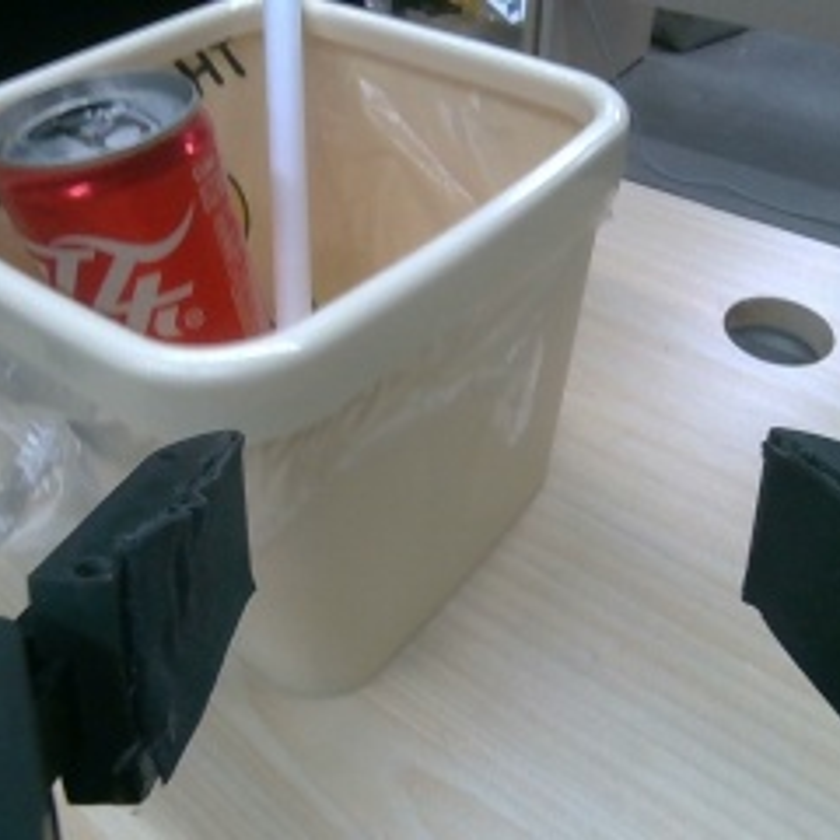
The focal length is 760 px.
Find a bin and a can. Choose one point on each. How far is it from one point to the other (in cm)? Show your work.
Bin: at (425, 435), depth ≈ 18.1 cm
Can: at (127, 218), depth ≈ 18.2 cm
Offset in the image plane ≈ 8.9 cm
Depth offset = 18.2 - 18.1 = 0.1 cm
Straight-line distance = sqrt(offset in the image plane^2 + depth offset^2) = sqrt(8.9^2 + 0.1^2) = 8.9 cm
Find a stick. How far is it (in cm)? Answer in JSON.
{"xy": [285, 159], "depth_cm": 24.0}
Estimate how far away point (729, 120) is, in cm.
176.9
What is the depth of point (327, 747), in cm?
23.4
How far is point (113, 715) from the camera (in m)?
0.067
